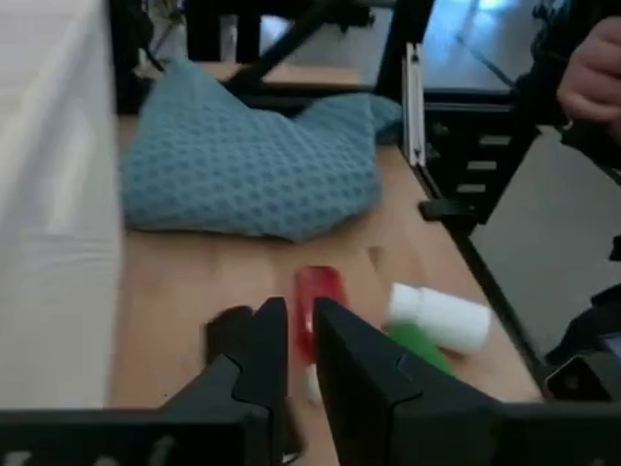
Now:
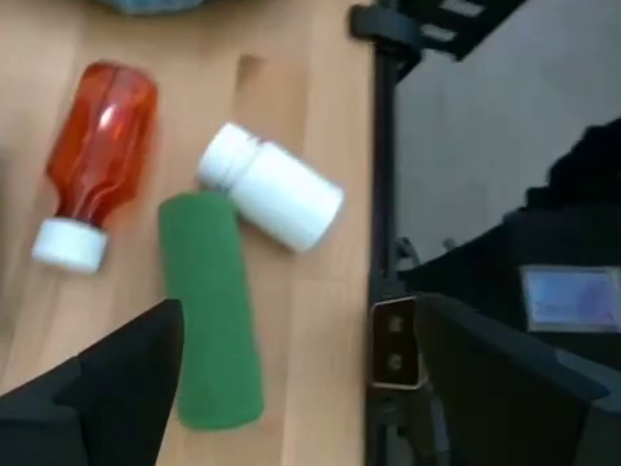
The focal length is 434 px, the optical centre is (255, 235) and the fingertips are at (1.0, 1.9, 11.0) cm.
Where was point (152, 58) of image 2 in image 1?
[321, 261]
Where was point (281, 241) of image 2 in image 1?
[458, 349]
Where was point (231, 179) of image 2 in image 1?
[414, 315]
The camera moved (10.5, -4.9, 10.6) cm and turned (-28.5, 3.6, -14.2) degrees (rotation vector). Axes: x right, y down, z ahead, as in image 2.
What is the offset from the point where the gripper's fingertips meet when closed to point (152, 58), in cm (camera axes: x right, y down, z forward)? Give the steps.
Match in image 1: (321, 261)
Lens distortion: small
Without the rotation = (321, 261) rotated by (28.5, -3.6, 14.2) degrees = (317, 49)
Parallax in x = 317 - 152 = 165 px
Pixels from centre = 317 - 255 = 62 px
Depth = (focal length × move right - pixels from centre × move ahead) / parallax = (434 × 10.5 - 62 × 10.6) / 165 = (4557 - 657.2) / 165 = 3899.8 / 165 = 23.6 cm
Right of the camera = (x - centre x) × depth / focal length = (152 - 255) × 23.6 / 434 = -5.6 cm
Down from the camera = (y - centre y) × depth / focal length = (58 - 235) × 23.6 / 434 = -9.6 cm
From the fingertips = (right, down, depth) - fingertips = (-5.6, -9.6, 23.6) - (1.0, 1.9, 11.0) = (-6.6, -11.5, 12.6) cm
If I closed now, would that point be between the fingertips? no
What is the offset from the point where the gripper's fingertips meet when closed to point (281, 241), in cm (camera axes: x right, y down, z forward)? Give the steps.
Match in image 1: (458, 349)
Lens distortion: small
Without the rotation = (458, 349) rotated by (28.5, -3.6, 14.2) degrees = (414, 172)
Parallax in x = 414 - 281 = 133 px
Pixels from centre = 414 - 255 = 159 px
Depth = (focal length × move right - pixels from centre × move ahead) / parallax = (434 × 10.5 - 159 × 10.6) / 133 = (4557 - 1685.4) / 133 = 2871.6 / 133 = 21.6 cm
Right of the camera = (x - centre x) × depth / focal length = (281 - 255) × 21.6 / 434 = 1.3 cm
Down from the camera = (y - centre y) × depth / focal length = (241 - 235) × 21.6 / 434 = 0.3 cm
From the fingertips = (right, down, depth) - fingertips = (1.3, 0.3, 21.6) - (1.0, 1.9, 11.0) = (0.3, -1.6, 10.6) cm
If I closed now, would that point be between the fingertips? no
